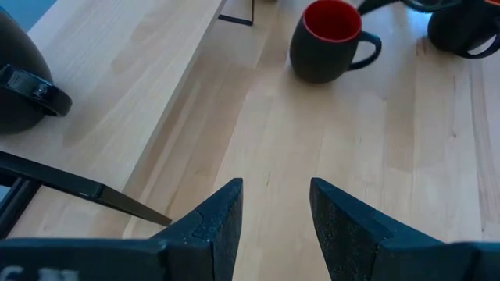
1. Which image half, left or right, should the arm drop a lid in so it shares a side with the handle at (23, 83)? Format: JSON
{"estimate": "left"}
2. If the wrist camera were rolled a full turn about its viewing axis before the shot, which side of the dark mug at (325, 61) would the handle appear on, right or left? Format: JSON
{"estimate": "left"}
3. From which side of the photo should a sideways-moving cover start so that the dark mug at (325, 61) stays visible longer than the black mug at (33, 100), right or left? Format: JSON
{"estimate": "left"}
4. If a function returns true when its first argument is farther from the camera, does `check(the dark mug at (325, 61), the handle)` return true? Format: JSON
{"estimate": "yes"}
